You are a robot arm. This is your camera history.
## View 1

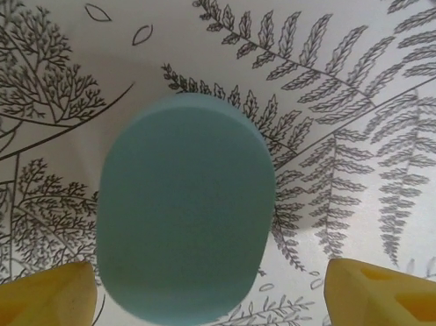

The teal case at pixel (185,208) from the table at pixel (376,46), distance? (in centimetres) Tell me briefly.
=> The distance is about 6.5 cm.
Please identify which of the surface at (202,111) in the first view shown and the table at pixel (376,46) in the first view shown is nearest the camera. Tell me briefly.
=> Should be the surface at (202,111) in the first view shown.
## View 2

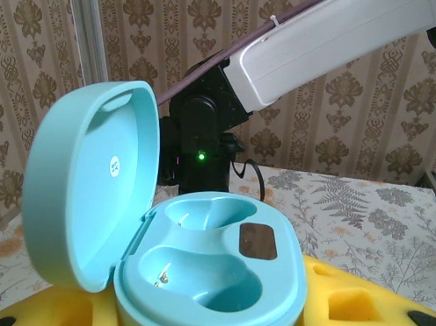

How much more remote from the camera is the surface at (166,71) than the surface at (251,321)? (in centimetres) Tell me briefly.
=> It's 67.5 cm farther away.
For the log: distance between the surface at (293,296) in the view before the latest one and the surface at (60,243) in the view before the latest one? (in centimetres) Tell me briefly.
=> That's roughly 7.9 cm.
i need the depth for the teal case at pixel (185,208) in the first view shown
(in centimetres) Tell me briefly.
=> It's roughly 7.6 cm from the lens.
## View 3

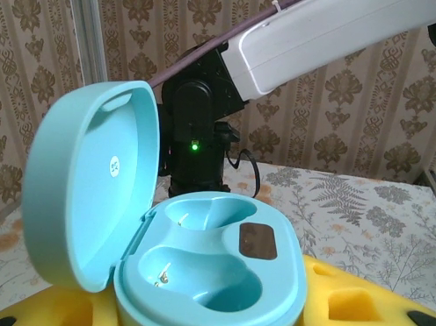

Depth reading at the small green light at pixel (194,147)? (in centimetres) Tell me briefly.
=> Roughly 32.8 cm.
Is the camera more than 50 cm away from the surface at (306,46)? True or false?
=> false
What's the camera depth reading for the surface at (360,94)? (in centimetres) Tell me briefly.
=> The depth is 66.4 cm.
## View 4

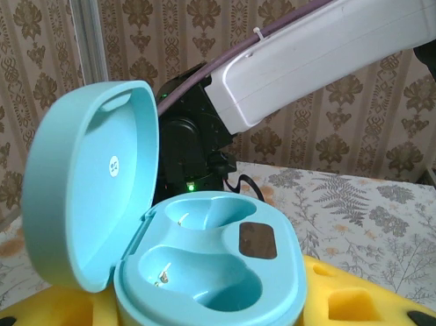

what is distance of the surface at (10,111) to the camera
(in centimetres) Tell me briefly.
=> I'd say 57.0 cm.
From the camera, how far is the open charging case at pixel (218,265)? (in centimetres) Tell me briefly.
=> Estimated at 7.3 cm.
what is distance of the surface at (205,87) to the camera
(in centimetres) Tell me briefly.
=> I'd estimate 26.7 cm.
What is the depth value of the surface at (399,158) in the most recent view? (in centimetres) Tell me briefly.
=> It's about 71.2 cm away.
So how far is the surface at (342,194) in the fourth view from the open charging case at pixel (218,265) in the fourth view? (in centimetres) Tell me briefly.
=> The distance is about 60.4 cm.
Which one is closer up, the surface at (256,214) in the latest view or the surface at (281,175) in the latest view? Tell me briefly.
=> The surface at (256,214) in the latest view, it seems.
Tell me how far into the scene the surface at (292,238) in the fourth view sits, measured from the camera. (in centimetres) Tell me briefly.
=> I'd say 8.2 cm.
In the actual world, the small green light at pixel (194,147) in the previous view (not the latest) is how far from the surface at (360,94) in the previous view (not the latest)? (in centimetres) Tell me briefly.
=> It comes to 46.3 cm.
